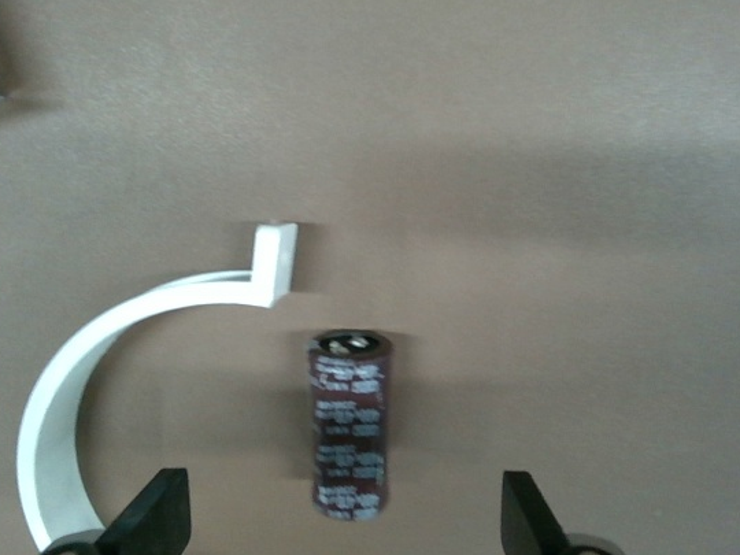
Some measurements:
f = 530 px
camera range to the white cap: not in this picture
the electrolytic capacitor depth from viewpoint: 17.5 cm
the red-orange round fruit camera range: not in frame
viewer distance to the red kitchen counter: not in frame
